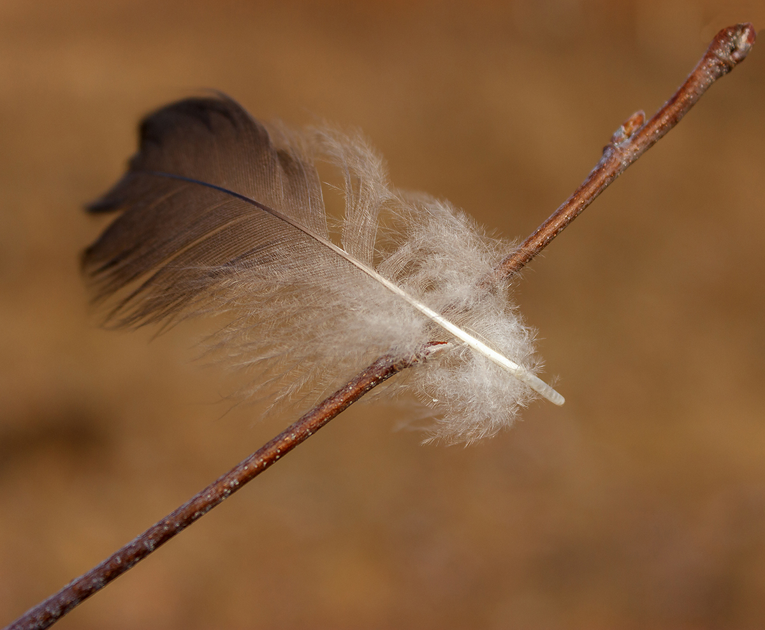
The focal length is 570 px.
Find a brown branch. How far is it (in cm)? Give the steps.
Location: (639, 140)
Edge pixels: (498, 274), (751, 25)
Size in the image = sqrt((751 - 498)^2 + (274 - 25)^2) = 355 px
Actual size ≈ 3.3 cm
Distance from the camera = focal length * actual size / size in the image = 570 * 3.3 / 355 = 5.3 cm
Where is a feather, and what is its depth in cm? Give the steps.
Location: (298, 276)
Edge pixels: (122, 180), (561, 398)
Size in the image = sqrt((561 - 122)^2 + (398 - 180)^2) = 490 px
Actual size ≈ 4.9 cm
Distance from the camera = focal length * actual size / size in the image = 570 * 4.9 / 490 = 5.7 cm
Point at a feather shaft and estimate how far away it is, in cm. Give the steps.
Location: (396, 290)
Edge pixels: (148, 171), (565, 401)
Size in the image = sqrt((565 - 148)^2 + (401 - 171)^2) = 476 px
Actual size ≈ 4.5 cm
Distance from the camera = focal length * actual size / size in the image = 570 * 4.5 / 476 = 5.4 cm
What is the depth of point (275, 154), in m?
0.057
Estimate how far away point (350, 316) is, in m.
0.053
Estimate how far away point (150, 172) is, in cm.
5.9
